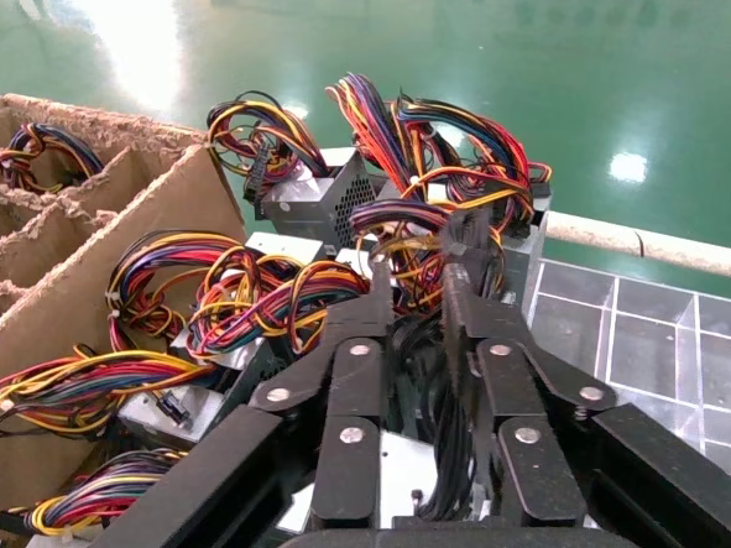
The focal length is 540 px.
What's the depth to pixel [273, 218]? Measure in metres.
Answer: 0.499
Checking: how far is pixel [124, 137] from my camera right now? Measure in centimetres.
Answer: 53.2
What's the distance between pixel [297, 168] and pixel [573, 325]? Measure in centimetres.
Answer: 32.6
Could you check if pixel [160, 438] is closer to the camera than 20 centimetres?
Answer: Nope
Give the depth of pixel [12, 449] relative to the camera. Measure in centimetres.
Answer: 37.1
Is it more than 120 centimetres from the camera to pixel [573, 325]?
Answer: Nope
